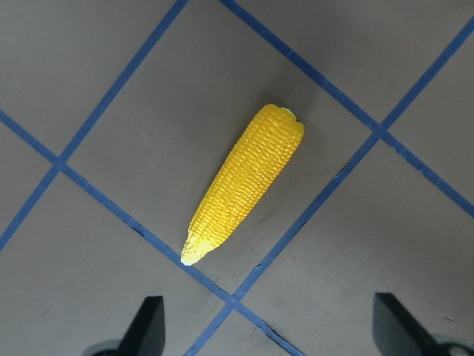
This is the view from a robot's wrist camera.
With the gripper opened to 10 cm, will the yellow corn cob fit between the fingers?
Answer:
yes
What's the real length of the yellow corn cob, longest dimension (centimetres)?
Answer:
18.1 cm
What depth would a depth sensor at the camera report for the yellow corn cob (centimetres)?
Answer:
31.1 cm
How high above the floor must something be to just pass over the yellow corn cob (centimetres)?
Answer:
4.4 cm
